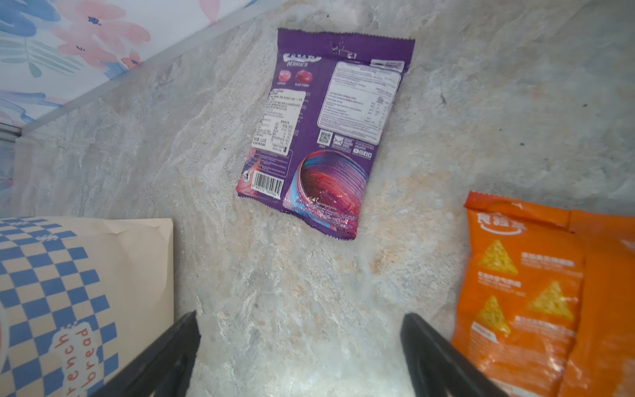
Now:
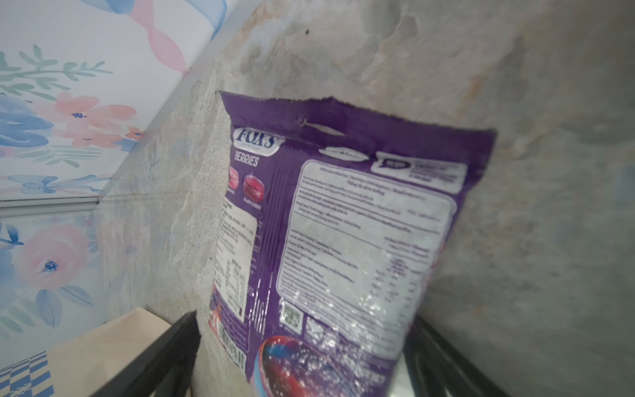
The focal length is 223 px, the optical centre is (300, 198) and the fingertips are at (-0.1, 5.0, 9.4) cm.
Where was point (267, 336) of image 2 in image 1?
[306, 155]
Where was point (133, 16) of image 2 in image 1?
out of view
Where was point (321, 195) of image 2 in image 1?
[347, 74]
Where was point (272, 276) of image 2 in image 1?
[314, 118]
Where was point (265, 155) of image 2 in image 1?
[312, 61]
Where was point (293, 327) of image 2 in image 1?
[325, 143]
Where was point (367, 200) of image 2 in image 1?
[368, 75]
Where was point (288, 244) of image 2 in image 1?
[326, 100]
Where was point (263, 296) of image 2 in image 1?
[306, 132]
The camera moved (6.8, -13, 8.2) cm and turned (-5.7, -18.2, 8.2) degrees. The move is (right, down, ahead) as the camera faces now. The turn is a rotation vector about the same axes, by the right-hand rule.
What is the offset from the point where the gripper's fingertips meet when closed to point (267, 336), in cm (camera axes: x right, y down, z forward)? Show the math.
Same point in image 1: (306, 155)
Lens distortion: small
Corrected for the turn = (306, 155) rotated by (5.7, 18.2, -8.2) degrees = (372, 122)
Parallax in y = 122 - 336 = -214 px
Pixels from centre = 122 - 198 = -76 px
Depth = (focal length * move down - pixels from centre * move ahead) / parallax = (223 * (-13) - (-76) * 8.2) / (-214) = (-2899 - (-623.2)) / (-214) = -2275.8 / (-214) = 10.6 cm
Right of the camera ≈ -1.6 cm
Down from the camera ≈ 6.1 cm
Offset = (right, down, depth) - fingertips = (-1.6, 6.1, 10.6) - (-0.1, 5.0, 9.4) = (-1.5, 1.1, 1.2) cm
Is that point where the fingertips would close? maybe
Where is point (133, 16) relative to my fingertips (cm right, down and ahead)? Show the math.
Same point in image 1: out of view, so can't triangulate
Depth by eye ≈ 17.9 cm
Right of the camera ≈ -13.4 cm
Down from the camera ≈ -13.8 cm
Offset = (right, down, depth) - fingertips = (-13.4, -13.8, 17.9) - (-0.1, 5.0, 9.4) = (-13.3, -18.8, 8.5) cm
Is that point where the fingertips would close? no
